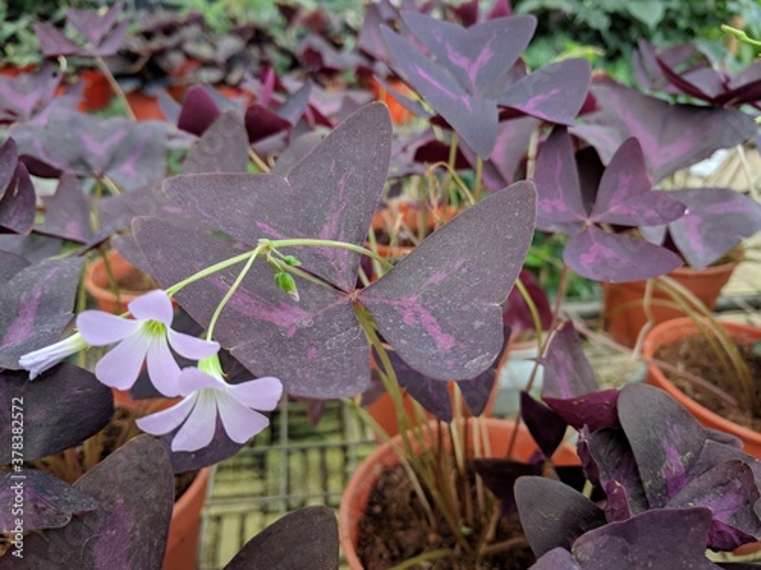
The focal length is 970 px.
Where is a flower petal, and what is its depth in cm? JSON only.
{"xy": [104, 327], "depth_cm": 18.4}
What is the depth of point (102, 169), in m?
0.351
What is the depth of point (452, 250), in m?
0.211
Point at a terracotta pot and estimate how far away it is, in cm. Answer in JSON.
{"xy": [635, 292], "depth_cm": 58.5}
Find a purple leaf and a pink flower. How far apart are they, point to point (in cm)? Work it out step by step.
Purple leaf: at (303, 196), depth: about 22.7 cm
Pink flower: at (213, 405), depth: about 20.2 cm
Gap in the image plane: about 4.9 cm
Depth gap = 22.7 - 20.2 = 2.5 cm
Straight-line distance = sqrt(gap in the image plane^2 + depth gap^2) = sqrt(4.9^2 + 2.5^2) = 5.5 cm
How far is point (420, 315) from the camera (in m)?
0.206
